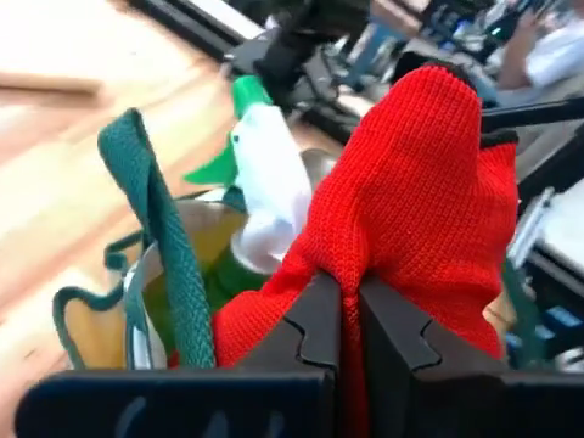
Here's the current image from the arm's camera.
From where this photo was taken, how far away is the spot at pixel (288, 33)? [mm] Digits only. 479
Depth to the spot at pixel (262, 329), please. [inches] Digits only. 3.8
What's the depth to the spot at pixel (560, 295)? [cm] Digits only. 56.3
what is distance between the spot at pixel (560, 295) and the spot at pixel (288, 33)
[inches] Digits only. 20.9
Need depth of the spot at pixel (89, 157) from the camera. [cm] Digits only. 33.6
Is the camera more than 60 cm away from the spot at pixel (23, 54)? no
